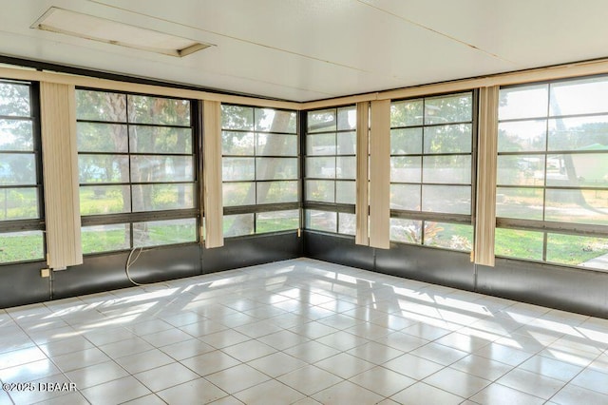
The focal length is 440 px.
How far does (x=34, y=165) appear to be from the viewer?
4.92m

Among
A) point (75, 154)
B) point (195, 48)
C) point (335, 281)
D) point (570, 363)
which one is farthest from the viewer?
point (335, 281)

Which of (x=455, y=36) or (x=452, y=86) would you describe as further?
(x=452, y=86)

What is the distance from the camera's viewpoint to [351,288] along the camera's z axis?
18.7 ft

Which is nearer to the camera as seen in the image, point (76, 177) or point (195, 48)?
point (195, 48)

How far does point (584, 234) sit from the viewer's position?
467 centimetres

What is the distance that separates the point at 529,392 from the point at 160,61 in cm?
446

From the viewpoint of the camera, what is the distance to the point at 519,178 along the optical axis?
5.14m

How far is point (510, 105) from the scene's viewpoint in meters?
5.16

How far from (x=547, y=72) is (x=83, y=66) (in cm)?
512

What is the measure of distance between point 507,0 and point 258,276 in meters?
4.65

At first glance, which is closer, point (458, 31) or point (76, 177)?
point (458, 31)

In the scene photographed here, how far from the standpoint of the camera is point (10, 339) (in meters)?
3.91

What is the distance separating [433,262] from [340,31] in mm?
3532

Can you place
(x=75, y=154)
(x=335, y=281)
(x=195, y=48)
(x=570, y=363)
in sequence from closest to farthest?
(x=570, y=363)
(x=195, y=48)
(x=75, y=154)
(x=335, y=281)

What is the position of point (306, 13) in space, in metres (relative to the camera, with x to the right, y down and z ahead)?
(0.02, -1.37, 3.17)

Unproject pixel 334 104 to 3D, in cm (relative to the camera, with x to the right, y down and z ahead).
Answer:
(48, -154, 685)

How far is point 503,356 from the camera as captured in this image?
3637 millimetres

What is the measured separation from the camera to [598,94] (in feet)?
15.0

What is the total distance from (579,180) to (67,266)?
5.84 metres

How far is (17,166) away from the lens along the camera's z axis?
482 centimetres

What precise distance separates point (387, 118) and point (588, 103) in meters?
2.44

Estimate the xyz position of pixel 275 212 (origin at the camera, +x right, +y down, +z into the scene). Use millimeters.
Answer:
(-471, 168, 7348)
